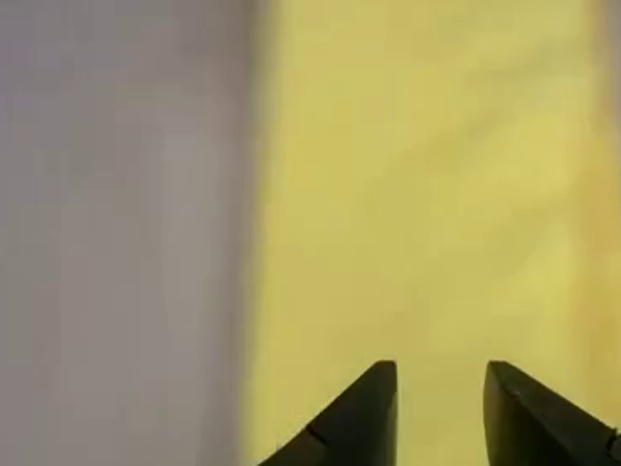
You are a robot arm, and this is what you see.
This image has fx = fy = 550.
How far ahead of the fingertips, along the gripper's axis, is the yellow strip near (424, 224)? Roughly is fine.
118 millimetres

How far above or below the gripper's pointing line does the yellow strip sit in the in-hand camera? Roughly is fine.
up: 8 millimetres

